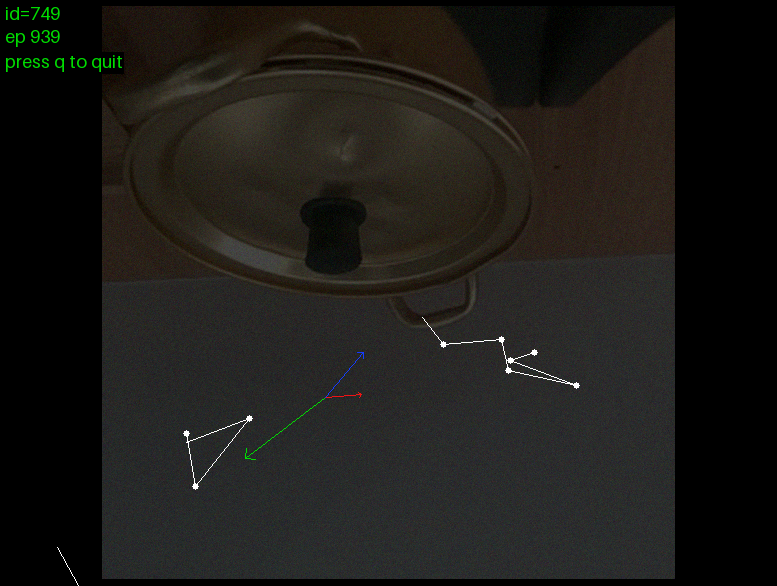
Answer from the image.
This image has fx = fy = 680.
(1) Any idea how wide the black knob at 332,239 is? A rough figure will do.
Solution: Approximately 2 cm.
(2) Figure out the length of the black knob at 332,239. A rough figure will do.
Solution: Roughly 3 cm.
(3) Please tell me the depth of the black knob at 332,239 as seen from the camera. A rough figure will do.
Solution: Approximately 27 cm.
